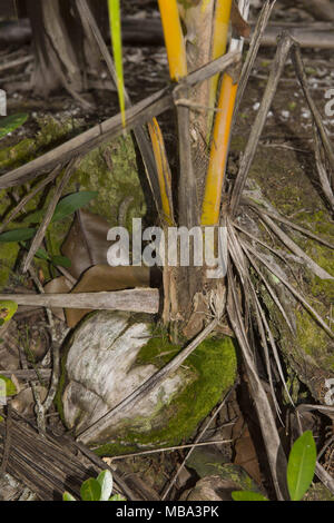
Q: Is the point at [306, 444] out past 40 centimetres from the camera? Yes or no?
A: Yes
Q: Estimate the distance from the camera to the yellow stalk @ [218, 153]. In cm, please. Round it. Use a full sentence.
A: In camera coordinates, the yellow stalk @ [218, 153] has a depth of 92 centimetres.
Q: The dead twig @ [49, 213] or the brown dried leaf @ [109, 284], which one's closer? Use a full sentence.
A: Between the brown dried leaf @ [109, 284] and the dead twig @ [49, 213], the one that comes first in depth is the dead twig.
Q: Give the 3D distance separating the dead twig @ [49, 213] and the point at [187, 253]. In cm, please. Round it. Use a full sentence.
A: The real-world distance between the dead twig @ [49, 213] and the point at [187, 253] is approximately 18 centimetres.
Q: Range to the point at [126, 301] (cm)? Round it. Use a full sentence.
A: From the viewpoint of this photo, the point at [126, 301] is 104 centimetres away.
